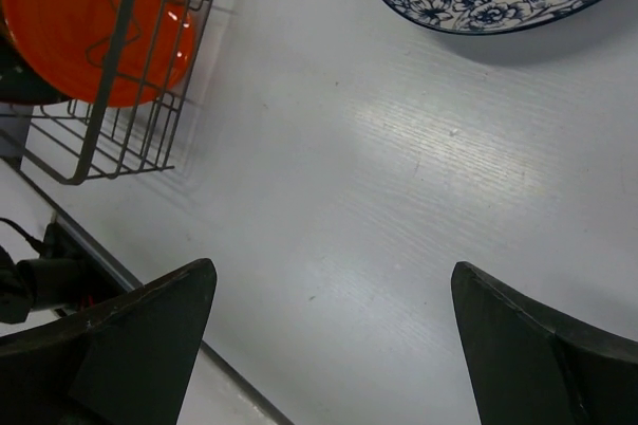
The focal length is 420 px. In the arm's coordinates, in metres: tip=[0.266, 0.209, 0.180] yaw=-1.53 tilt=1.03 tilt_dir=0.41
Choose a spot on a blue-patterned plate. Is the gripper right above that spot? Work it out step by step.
Blue-patterned plate: pixel (475, 0)
Where the gripper would land: (462, 256)
Gap right in the picture ~ 0.022 m
Gap up in the picture ~ 0.159 m
Picture right, in the arm's axes = (cos(yaw), sin(yaw)) = (cos(-1.53), sin(-1.53)) = (0.041, -0.999)
Picture up, in the arm's axes = (-sin(yaw), cos(yaw)) = (0.999, 0.041)
Move = gap right * picture right + gap up * picture up = 0.022 * (0.041, -0.999) + 0.159 * (0.999, 0.041) = (0.160, -0.015) m
Target = tip + move = (0.266, 0.209) + (0.160, -0.015) = (0.426, 0.194) m
Length of the move = sqrt(0.160**2 + (-0.015)**2) = 0.161 m
Lined up (within 0.02 m)? 0.161 >= 0.02, so no
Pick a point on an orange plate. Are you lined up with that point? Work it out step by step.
Orange plate: pixel (59, 8)
Where the gripper would land: (462, 256)
Gap right in the picture ~ -0.307 m
Gap up in the picture ~ 0.208 m
Picture right, in the arm's axes = (cos(yaw), sin(yaw)) = (cos(-1.53), sin(-1.53)) = (0.041, -0.999)
Picture up, in the arm's axes = (-sin(yaw), cos(yaw)) = (0.999, 0.041)
Move = gap right * picture right + gap up * picture up = -0.307 * (0.041, -0.999) + 0.208 * (0.999, 0.041) = (0.195, 0.315) m
Target = tip + move = (0.266, 0.209) + (0.195, 0.315) = (0.461, 0.524) m
Length of the move = sqrt(0.195**2 + 0.315**2) = 0.370 m
Lined up (within 0.02 m)? 0.370 >= 0.02, so no
